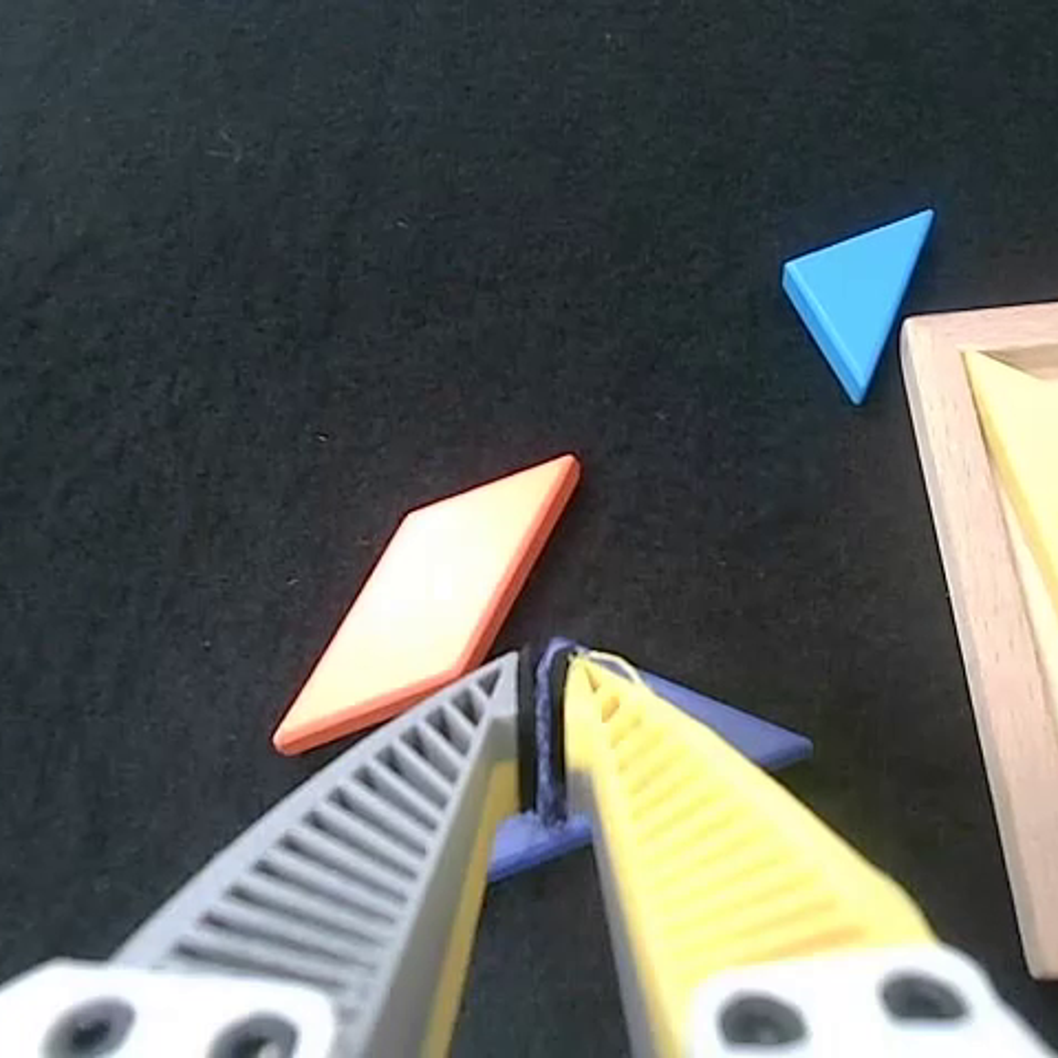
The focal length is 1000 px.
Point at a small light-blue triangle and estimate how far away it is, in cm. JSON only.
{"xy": [858, 289], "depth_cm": 20.3}
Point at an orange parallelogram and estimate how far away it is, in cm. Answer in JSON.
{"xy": [435, 600], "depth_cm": 18.6}
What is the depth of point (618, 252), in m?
0.222
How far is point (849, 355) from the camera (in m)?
0.196
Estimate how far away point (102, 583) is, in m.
0.207
